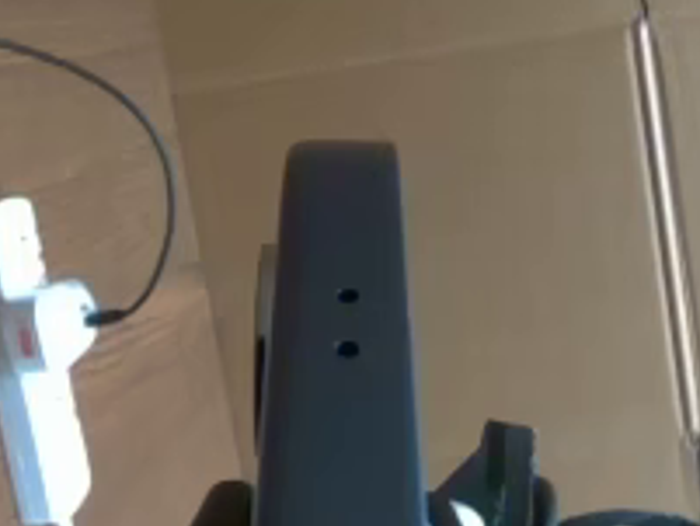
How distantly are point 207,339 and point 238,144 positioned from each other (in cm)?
18.7

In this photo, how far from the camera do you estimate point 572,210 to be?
1.017m

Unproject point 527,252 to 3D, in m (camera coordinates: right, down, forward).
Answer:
(0.161, -0.011, 1.033)

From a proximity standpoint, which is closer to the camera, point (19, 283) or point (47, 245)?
point (19, 283)

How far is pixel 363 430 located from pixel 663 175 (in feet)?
3.131

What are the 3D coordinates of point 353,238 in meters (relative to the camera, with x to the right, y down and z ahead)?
(0.000, -0.002, 0.104)

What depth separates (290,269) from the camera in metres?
0.101

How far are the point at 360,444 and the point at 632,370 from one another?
3.246 ft

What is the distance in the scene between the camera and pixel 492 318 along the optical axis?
1053mm

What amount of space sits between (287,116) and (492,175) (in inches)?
7.78

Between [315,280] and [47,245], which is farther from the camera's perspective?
[47,245]

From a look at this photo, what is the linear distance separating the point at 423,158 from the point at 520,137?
90mm

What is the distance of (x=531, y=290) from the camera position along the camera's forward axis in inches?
40.93

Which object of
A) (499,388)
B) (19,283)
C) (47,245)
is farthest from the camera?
(499,388)

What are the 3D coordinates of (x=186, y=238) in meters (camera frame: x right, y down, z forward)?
(-0.152, -0.024, 1.057)

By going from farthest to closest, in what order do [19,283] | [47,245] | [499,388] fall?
[499,388] > [47,245] > [19,283]

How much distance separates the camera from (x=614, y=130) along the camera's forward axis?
39.17 inches

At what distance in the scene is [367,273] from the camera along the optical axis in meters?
0.101

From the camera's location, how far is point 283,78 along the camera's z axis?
40.98 inches

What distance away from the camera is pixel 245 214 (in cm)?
107.8

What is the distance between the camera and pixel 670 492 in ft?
3.470

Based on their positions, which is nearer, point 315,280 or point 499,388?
point 315,280

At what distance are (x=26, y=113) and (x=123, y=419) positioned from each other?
0.253 m
